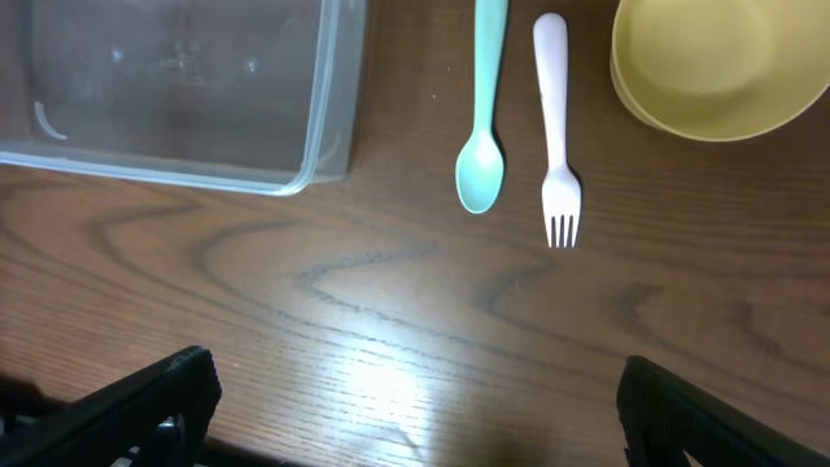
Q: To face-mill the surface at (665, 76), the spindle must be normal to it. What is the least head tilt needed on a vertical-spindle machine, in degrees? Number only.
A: 3
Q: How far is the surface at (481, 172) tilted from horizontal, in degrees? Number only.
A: 1
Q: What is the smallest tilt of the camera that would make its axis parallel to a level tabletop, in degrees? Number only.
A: 80
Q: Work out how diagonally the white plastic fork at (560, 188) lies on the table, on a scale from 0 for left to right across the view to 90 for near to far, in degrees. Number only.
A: 86
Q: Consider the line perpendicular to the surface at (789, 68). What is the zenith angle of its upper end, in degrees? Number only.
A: 72
